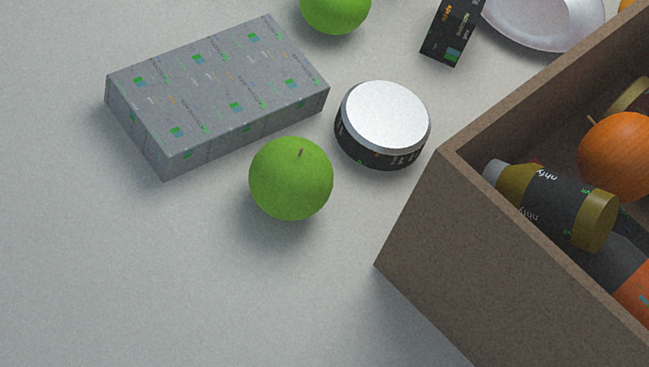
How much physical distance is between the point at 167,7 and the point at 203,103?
15.1cm

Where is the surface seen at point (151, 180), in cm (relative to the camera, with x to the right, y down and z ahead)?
(-14.7, -0.2, 88.2)

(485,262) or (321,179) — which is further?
(321,179)

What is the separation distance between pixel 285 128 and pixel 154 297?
0.212 meters

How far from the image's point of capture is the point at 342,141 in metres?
0.938

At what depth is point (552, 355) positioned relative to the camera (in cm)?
77.4

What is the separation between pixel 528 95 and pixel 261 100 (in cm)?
23.8

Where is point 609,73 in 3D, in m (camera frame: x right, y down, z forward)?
(0.275, -0.106, 1.006)

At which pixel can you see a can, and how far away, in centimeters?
(382,125), 92.9 centimeters

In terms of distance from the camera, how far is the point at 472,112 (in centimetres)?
101.2

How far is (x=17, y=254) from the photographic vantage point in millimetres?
815

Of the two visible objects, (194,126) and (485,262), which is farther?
(194,126)

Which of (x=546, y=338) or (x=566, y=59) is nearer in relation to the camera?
(x=546, y=338)

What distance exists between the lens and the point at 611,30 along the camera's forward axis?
34.12 inches

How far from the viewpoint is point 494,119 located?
780mm

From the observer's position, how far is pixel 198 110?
888 millimetres

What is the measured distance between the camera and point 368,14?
105.4 cm

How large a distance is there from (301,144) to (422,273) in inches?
5.70
